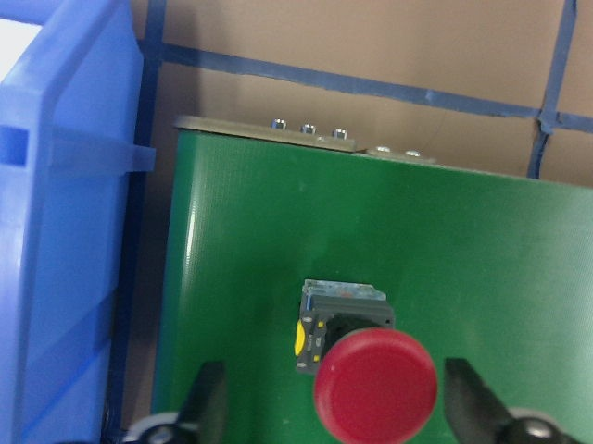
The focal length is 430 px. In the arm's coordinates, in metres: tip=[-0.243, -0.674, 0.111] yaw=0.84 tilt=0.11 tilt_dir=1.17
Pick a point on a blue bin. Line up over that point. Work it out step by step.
Blue bin: pixel (65, 375)
Spot straight below the gripper: (332, 377)
Gap right in the image ≈ -0.113 m
Gap up in the image ≈ -0.010 m
Image right, in the arm's axes = (cos(yaw), sin(yaw)) = (cos(0.84), sin(0.84)) = (0.667, 0.745)
Image up, in the arm's axes = (-sin(yaw), cos(yaw)) = (-0.745, 0.667)
Move = gap right × image right + gap up × image up = -0.113 × (0.667, 0.745) + (-0.010) × (-0.745, 0.667) = (-0.068, -0.091) m
Target = tip + move = (-0.243, -0.674) + (-0.068, -0.091) = (-0.311, -0.765) m
Distance to move = √((-0.068)² + (-0.091)²) = 0.114 m
Lined up to begin with (within 0.02 m)? 0.114 ≥ 0.02, so no
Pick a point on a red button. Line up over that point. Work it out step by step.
Red button: pixel (375, 381)
Spot straight below the gripper: (332, 377)
Gap right in the image ≈ 0.010 m
Gap up in the image ≈ 0.007 m
Image right, in the arm's axes = (cos(yaw), sin(yaw)) = (cos(0.84), sin(0.84)) = (0.667, 0.745)
Image up, in the arm's axes = (-sin(yaw), cos(yaw)) = (-0.745, 0.667)
Move = gap right × image right + gap up × image up = 0.010 × (0.667, 0.745) + 0.007 × (-0.745, 0.667) = (0.001, 0.012) m
Target = tip + move = (-0.243, -0.674) + (0.001, 0.012) = (-0.242, -0.662) m
Distance to move = √(0.001² + 0.012²) = 0.012 m
Lined up to begin with (within 0.02 m)? 0.012 < 0.02, so yes
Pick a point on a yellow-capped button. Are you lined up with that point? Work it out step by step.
Yellow-capped button: pixel (299, 342)
Spot straight below the gripper: (332, 377)
Gap right in the image ≈ -0.010 m
Gap up in the image ≈ 0.005 m
Image right, in the arm's axes = (cos(yaw), sin(yaw)) = (cos(0.84), sin(0.84)) = (0.667, 0.745)
Image up, in the arm's axes = (-sin(yaw), cos(yaw)) = (-0.745, 0.667)
Move = gap right × image right + gap up × image up = -0.010 × (0.667, 0.745) + 0.005 × (-0.745, 0.667) = (-0.010, -0.004) m
Target = tip + move = (-0.243, -0.674) + (-0.010, -0.004) = (-0.253, -0.678) m
Distance to move = √((-0.010)² + (-0.004)²) = 0.011 m
Lined up (within 0.02 m)? 0.011 < 0.02, so yes
